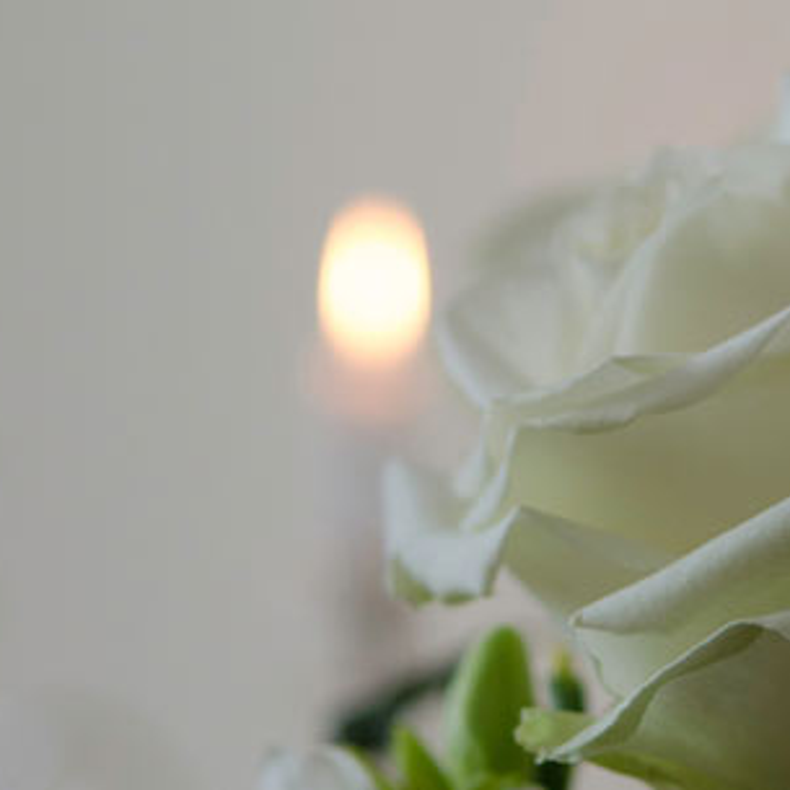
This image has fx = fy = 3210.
Q: Distance of the lit candle located at (366, 405) from the lens in mm? Answer in JSON.
A: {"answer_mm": 517}
